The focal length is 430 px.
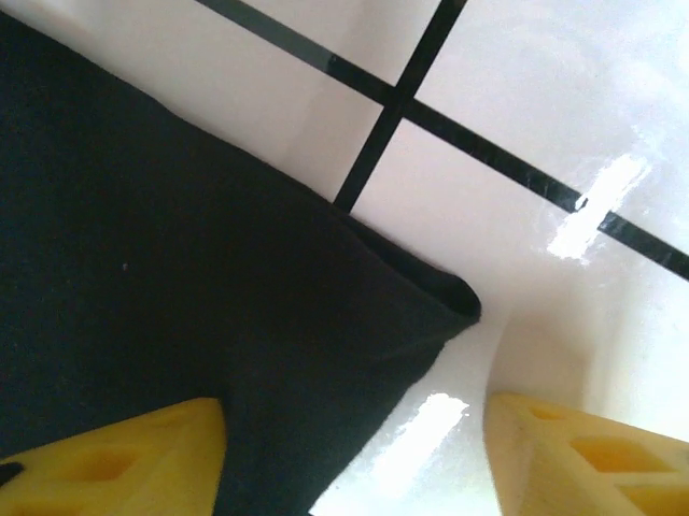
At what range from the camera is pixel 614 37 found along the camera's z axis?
6.9cm

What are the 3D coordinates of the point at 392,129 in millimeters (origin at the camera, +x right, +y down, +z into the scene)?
(9, -25, 79)

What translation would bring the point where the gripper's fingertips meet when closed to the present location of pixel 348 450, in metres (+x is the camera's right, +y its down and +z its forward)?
(-0.001, 0.008, 0.003)

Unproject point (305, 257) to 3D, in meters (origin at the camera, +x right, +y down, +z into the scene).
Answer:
(-0.008, -0.001, 0.087)

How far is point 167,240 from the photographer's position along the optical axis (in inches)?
3.62

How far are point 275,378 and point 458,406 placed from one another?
0.04m

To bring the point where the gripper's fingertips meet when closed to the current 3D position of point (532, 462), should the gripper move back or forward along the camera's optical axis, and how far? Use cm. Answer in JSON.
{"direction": "back", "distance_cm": 2.3}

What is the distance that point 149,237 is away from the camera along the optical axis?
0.09 metres

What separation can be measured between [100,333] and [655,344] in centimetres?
12.1

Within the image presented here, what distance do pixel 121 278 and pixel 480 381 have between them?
83 millimetres

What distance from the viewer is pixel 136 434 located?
7.3 cm

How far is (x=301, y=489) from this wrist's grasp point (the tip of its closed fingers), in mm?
26

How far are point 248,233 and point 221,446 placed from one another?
0.05m

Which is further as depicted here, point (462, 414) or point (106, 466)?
point (462, 414)

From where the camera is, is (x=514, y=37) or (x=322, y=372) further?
(x=322, y=372)

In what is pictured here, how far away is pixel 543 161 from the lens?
3.01 inches

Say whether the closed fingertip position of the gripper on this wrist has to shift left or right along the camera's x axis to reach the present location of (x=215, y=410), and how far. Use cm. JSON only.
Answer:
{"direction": "left", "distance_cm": 2.9}

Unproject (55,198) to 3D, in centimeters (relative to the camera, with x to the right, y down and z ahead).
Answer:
(-6.4, -1.4, 9.4)

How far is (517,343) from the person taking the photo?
87 millimetres

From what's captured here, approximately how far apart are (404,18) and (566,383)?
0.255ft

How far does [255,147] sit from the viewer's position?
84 millimetres

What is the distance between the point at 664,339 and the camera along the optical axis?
8.2 centimetres

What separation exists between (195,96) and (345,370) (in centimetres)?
6.4

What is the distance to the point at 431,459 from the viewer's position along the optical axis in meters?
0.10
